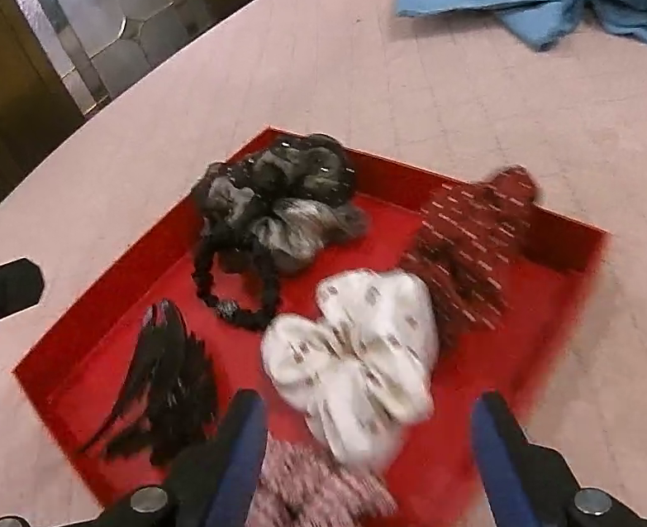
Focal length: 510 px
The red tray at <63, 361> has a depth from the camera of 0.277 m.
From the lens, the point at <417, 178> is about 0.275 m away.
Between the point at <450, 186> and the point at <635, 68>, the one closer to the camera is the point at <450, 186>.
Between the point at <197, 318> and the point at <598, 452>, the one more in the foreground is the point at <598, 452>.
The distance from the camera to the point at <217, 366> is 0.260 m.
